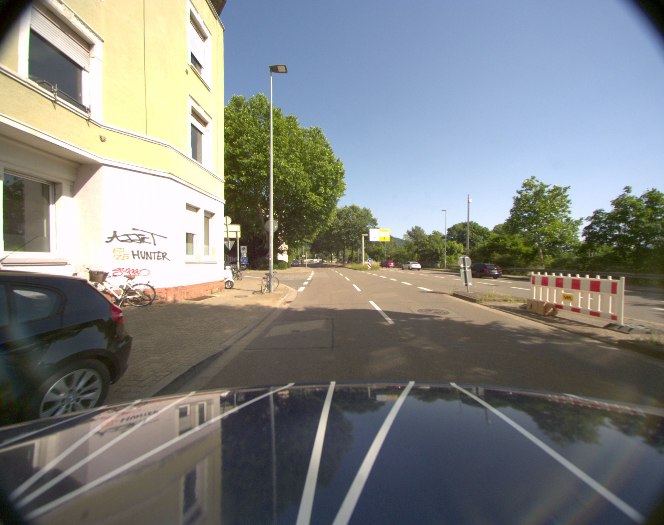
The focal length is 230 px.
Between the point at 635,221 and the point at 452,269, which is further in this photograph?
the point at 452,269

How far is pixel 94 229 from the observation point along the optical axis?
6.36 meters

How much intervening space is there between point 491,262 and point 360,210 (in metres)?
23.2

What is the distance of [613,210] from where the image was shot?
1708cm

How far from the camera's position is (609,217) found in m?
17.1

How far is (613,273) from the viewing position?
16.8 meters

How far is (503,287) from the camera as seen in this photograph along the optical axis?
13610mm

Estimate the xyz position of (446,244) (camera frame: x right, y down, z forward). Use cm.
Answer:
(1930, -352, 3984)

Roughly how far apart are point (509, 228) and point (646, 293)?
15649 millimetres

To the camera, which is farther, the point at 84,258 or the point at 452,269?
the point at 452,269

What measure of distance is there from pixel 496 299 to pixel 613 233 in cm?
1685

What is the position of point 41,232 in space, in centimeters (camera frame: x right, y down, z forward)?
(-769, -85, 615)

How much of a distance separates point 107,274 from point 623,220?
3014cm

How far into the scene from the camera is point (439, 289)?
39.9 ft

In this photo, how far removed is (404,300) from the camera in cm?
921

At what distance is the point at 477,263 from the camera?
33.6m

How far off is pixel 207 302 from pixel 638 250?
92.2ft

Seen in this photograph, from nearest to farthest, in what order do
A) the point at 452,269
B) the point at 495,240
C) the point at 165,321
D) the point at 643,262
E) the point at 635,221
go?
the point at 165,321, the point at 643,262, the point at 635,221, the point at 495,240, the point at 452,269

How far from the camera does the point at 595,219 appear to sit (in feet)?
62.9

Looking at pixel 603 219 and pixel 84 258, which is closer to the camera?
pixel 84 258

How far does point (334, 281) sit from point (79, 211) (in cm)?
1325

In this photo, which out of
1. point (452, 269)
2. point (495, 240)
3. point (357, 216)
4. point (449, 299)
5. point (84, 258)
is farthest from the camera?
point (357, 216)

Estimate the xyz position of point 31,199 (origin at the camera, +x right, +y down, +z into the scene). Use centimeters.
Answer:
(-945, -205, 730)
